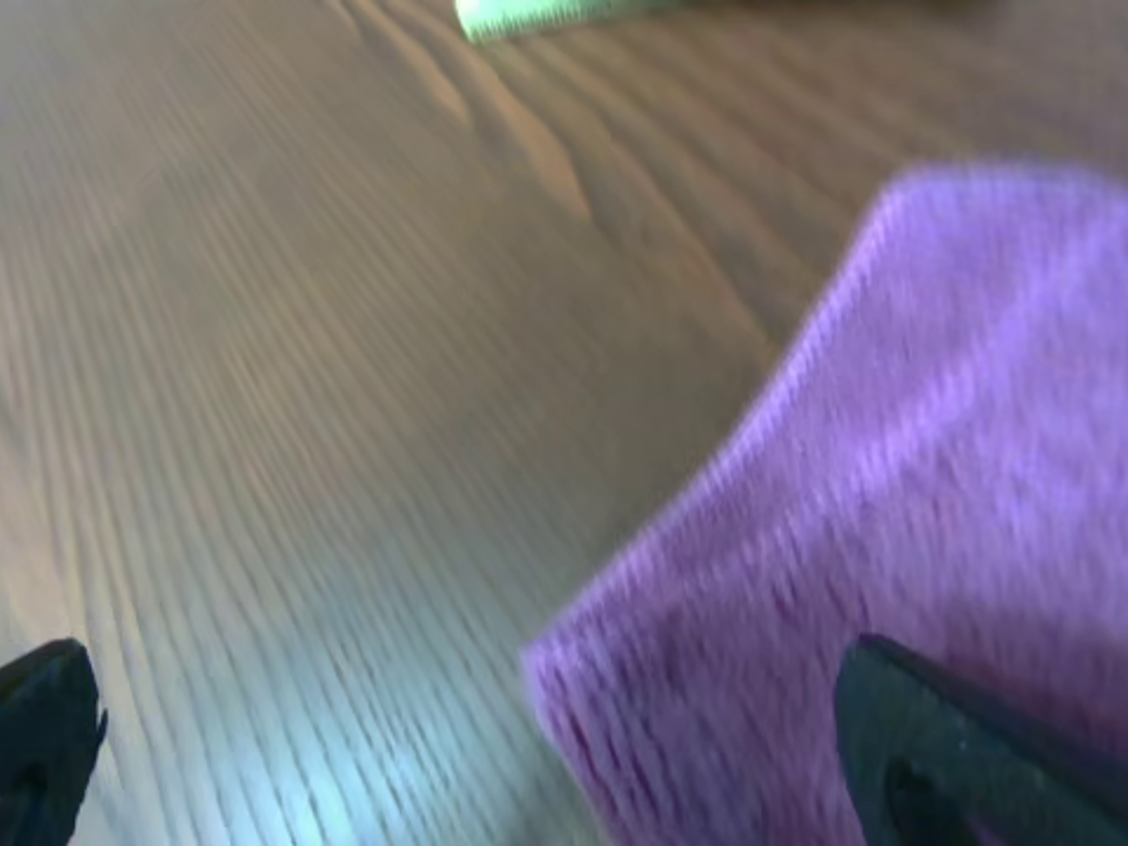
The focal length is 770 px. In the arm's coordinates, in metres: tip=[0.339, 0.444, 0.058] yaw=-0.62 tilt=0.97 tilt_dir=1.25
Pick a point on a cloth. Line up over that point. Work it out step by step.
Cloth: at (948, 501)
Going straight down, the gripper lands at: (577, 740)
Offset right in the image: about 0.070 m
Offset up in the image: about 0.036 m
Image right, in the arm's axes = (cos(yaw), sin(yaw)) = (cos(-0.62), sin(-0.62)) = (0.814, -0.581)
Image up, in the arm's axes = (-sin(yaw), cos(yaw)) = (0.581, 0.814)
Move = offset right * image right + offset up * image up = 0.070 * (0.814, -0.581) + 0.036 * (0.581, 0.814) = (0.078, -0.011) m
New position = tip + move = (0.339, 0.444) + (0.078, -0.011) = (0.417, 0.433) m
Distance to move = sqrt(0.078^2 + (-0.011)^2) = 0.079 m
Lined up to begin with (within 0.02 m)? 0.079 >= 0.02, so no
